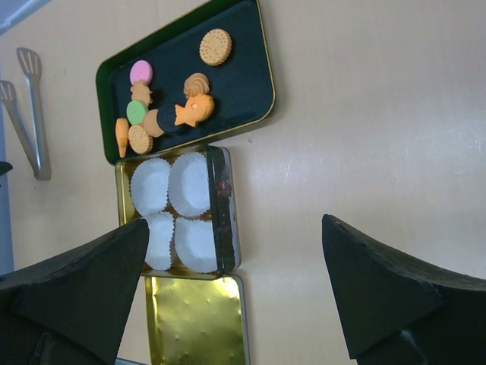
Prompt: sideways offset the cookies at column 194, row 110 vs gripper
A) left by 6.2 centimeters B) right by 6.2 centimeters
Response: A)

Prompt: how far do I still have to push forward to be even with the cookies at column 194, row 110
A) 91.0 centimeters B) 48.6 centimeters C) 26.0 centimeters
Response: C)

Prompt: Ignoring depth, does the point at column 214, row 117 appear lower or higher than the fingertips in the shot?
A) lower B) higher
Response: B)

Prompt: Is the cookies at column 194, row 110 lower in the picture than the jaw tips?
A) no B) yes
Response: A)

